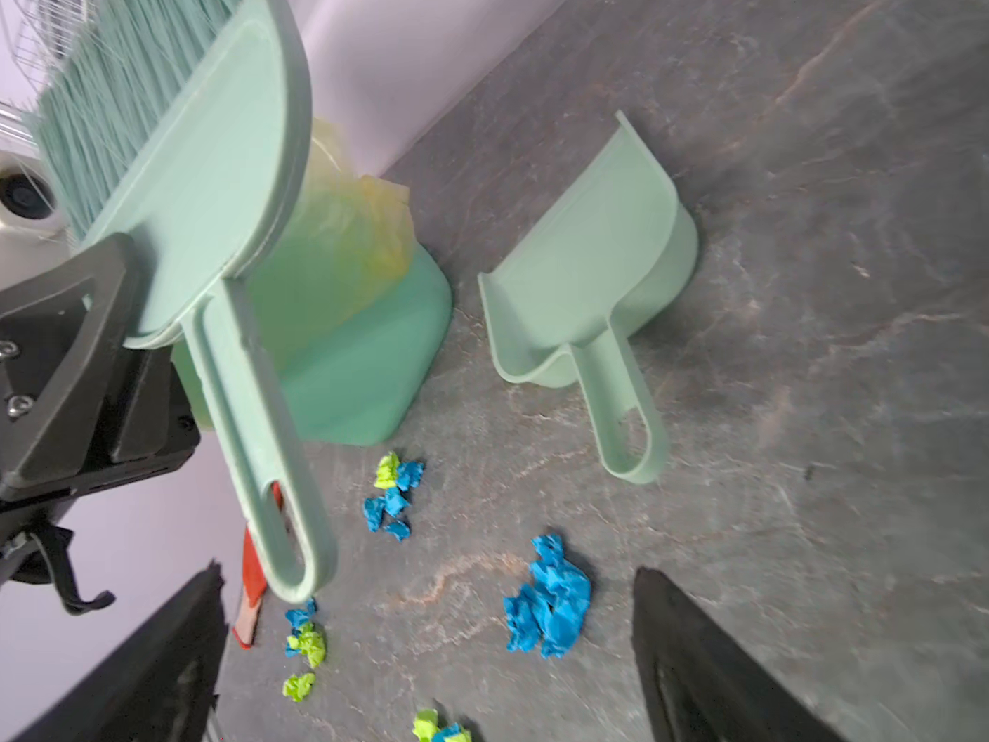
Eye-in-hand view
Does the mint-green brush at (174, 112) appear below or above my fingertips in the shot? Above.
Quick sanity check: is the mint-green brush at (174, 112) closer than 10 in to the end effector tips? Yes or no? Yes.
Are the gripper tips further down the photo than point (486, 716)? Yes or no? No.
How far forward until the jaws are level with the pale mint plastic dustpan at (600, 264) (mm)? ~213 mm.
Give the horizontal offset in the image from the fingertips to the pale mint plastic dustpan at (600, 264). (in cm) Right by 10.9 cm.
